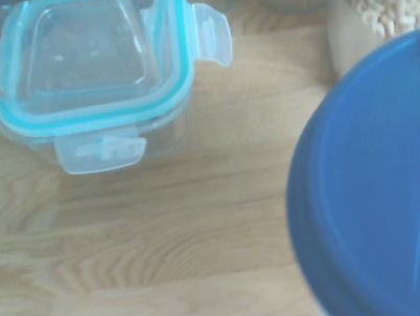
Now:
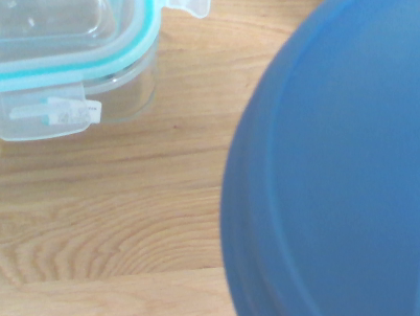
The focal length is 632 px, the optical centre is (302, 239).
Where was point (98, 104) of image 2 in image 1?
[144, 140]
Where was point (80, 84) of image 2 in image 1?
[134, 125]
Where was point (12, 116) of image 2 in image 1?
[77, 154]
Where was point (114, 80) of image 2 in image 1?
[159, 120]
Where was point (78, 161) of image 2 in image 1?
[125, 189]
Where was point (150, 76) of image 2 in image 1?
[184, 116]
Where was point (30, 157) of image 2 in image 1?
[85, 187]
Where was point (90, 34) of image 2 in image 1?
[137, 84]
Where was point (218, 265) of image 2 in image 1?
[248, 269]
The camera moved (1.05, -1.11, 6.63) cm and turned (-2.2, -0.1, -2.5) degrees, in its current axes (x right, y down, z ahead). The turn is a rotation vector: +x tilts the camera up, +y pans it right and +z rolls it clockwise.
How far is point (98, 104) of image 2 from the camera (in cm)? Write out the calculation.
Same point in image 1: (144, 140)
Lens distortion: small
Corrected for the turn = (144, 140) rotated by (2.2, 0.1, 2.5) degrees = (149, 108)
Disparity in x = 149 - 98 = 51 px
Pixels from centre = 149 - 302 = -153 px
Depth = (focal length * move right - pixels from centre * move ahead) / disparity = (632 * 1.05 - (-153) * 6.63) / 51 = (663.6 - (-1014.39)) / 51 = 1677.99 / 51 = 32.9 cm
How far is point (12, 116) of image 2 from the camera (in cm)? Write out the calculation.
Same point in image 1: (77, 154)
Lens distortion: small
Corrected for the turn = (77, 154) rotated by (2.2, 0.1, 2.5) degrees = (81, 119)
Disparity in x = 81 - 12 = 69 px
Pixels from centre = 81 - 302 = -221 px
Depth = (focal length * move right - pixels from centre * move ahead) / disparity = (632 * 1.05 - (-221) * 6.63) / 69 = (663.6 - (-1465.23)) / 69 = 2128.83 / 69 = 30.9 cm
